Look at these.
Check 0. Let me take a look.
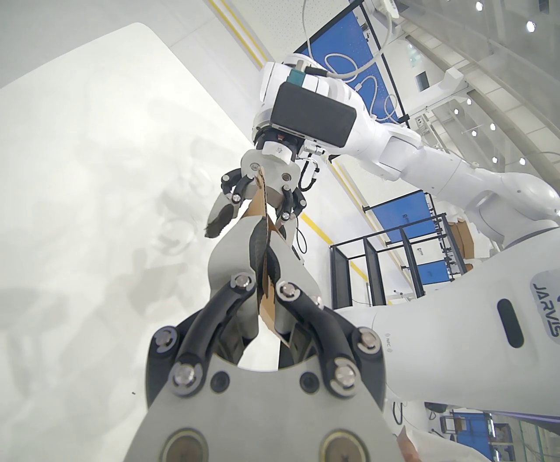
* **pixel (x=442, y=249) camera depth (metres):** 3.50
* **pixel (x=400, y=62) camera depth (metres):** 3.80
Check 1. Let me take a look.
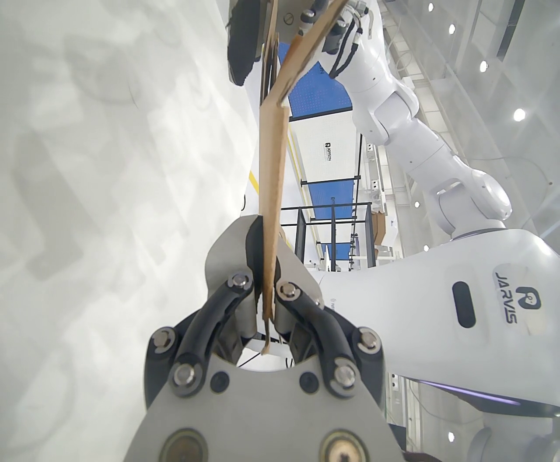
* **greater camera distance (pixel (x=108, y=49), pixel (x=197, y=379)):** pixel (x=108, y=49)
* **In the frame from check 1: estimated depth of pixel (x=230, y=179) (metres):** 0.44
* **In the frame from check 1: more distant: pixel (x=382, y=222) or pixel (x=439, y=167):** pixel (x=382, y=222)
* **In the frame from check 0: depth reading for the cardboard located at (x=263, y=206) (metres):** 0.13
